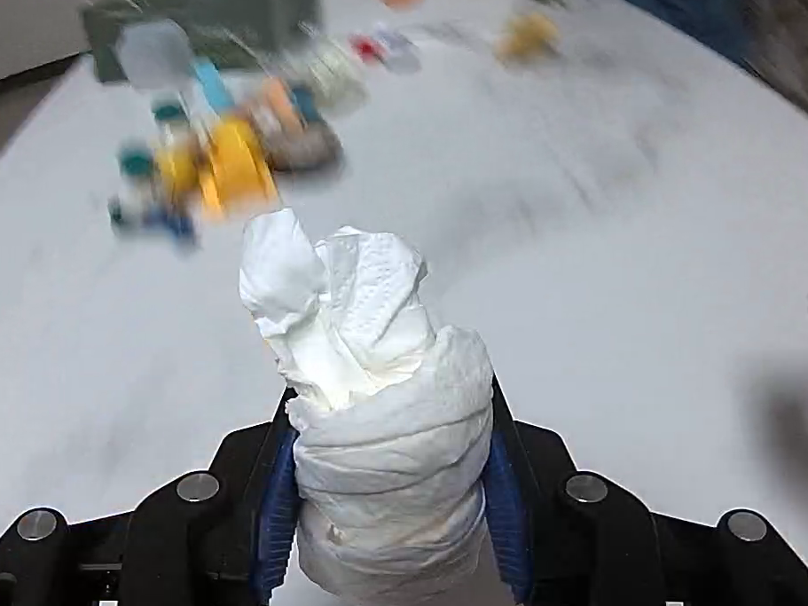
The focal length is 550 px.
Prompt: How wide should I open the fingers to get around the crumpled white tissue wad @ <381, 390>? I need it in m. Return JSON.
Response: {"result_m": 0.036}

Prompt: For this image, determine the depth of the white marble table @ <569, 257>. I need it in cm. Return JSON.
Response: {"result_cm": 28.1}

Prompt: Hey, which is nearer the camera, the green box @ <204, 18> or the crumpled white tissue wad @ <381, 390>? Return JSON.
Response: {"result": "crumpled white tissue wad"}

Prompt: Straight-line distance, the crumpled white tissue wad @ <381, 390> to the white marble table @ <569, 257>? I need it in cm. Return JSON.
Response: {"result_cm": 21.7}

